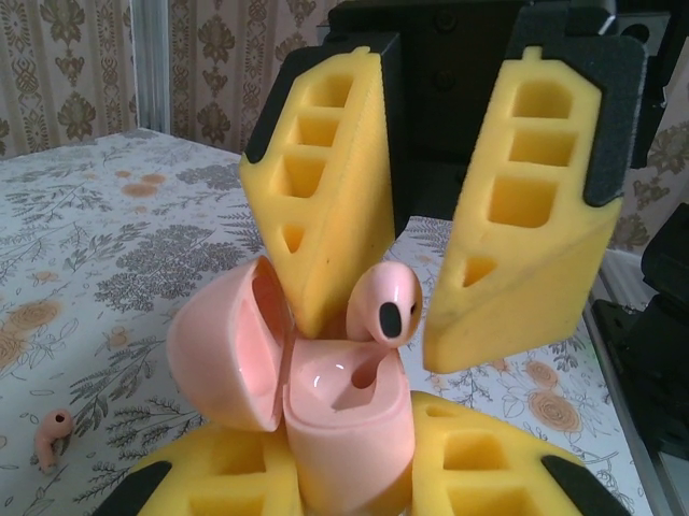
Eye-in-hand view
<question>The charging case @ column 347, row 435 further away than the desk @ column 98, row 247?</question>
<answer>No.</answer>
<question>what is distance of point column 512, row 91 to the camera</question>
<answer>Depth: 82mm.</answer>
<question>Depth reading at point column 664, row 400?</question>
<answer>The camera is 338mm from point column 664, row 400.</answer>
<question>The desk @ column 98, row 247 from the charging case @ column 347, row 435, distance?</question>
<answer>Roughly 410mm in a straight line.</answer>
